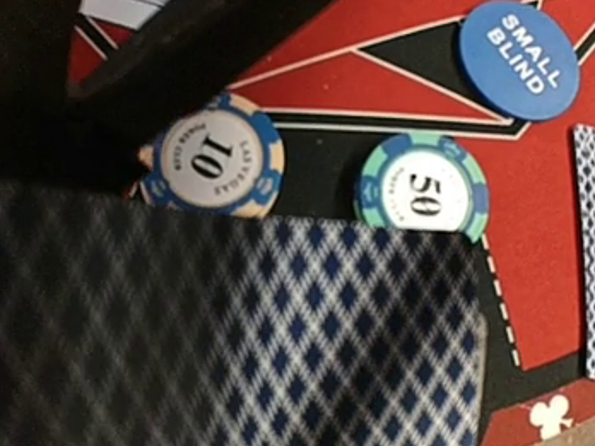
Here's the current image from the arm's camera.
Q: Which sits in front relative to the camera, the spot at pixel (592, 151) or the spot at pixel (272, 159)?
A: spot at pixel (272, 159)
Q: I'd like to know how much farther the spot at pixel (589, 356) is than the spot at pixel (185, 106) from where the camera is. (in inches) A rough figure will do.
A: 4
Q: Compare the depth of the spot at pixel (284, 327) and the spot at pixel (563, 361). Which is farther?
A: spot at pixel (563, 361)
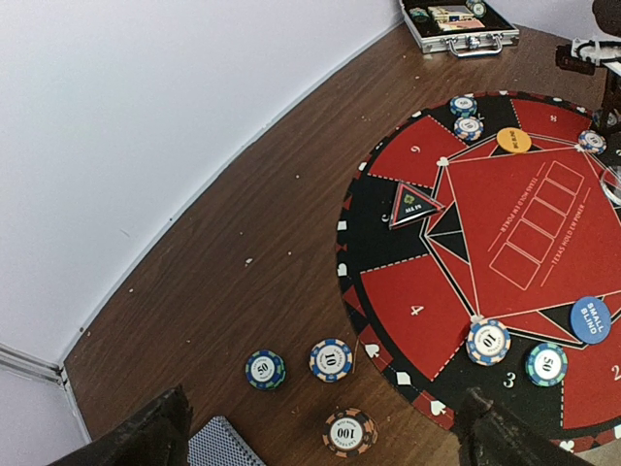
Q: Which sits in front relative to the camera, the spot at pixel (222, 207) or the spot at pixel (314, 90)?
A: spot at pixel (222, 207)
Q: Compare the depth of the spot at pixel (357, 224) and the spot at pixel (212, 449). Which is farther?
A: spot at pixel (357, 224)
